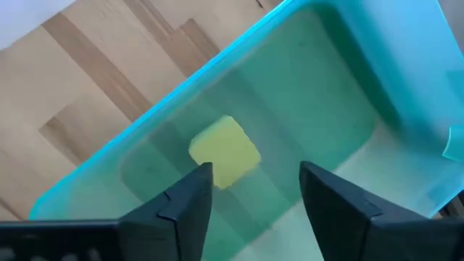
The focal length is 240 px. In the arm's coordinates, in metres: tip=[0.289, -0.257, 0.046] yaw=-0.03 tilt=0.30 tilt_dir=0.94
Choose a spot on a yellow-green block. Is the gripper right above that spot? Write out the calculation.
Yellow-green block: at (225, 151)
Spot straight below the gripper: (249, 160)
Gap right in the picture ≈ -0.013 m
Gap up in the picture ≈ 0.005 m
Picture right, in the arm's axes = (cos(yaw), sin(yaw)) = (cos(-0.03), sin(-0.03)) = (1.000, -0.030)
Picture up, in the arm's axes = (-sin(yaw), cos(yaw)) = (0.030, 1.000)
Move = gap right * picture right + gap up * picture up = -0.013 * (1.000, -0.030) + 0.005 * (0.030, 1.000) = (-0.013, 0.005) m
New position = tip + move = (0.289, -0.257) + (-0.013, 0.005) = (0.276, -0.252) m
Distance to move = sqrt((-0.013)^2 + 0.005^2) = 0.014 m
Lined up (within 0.02 m)? 0.014 < 0.02, so yes
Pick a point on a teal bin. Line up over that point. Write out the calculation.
Teal bin: at (341, 94)
Spot straight below the gripper: (249, 160)
Gap right in the picture ≈ 0.076 m
Gap up in the picture ≈ 0.037 m
Picture right, in the arm's axes = (cos(yaw), sin(yaw)) = (cos(-0.03), sin(-0.03)) = (1.000, -0.030)
Picture up, in the arm's axes = (-sin(yaw), cos(yaw)) = (0.030, 1.000)
Move = gap right * picture right + gap up * picture up = 0.076 * (1.000, -0.030) + 0.037 * (0.030, 1.000) = (0.077, 0.035) m
New position = tip + move = (0.289, -0.257) + (0.077, 0.035) = (0.366, -0.222) m
Distance to move = sqrt(0.077^2 + 0.035^2) = 0.085 m
Lined up before the move (within 0.02 m)? 0.085 >= 0.02, so no
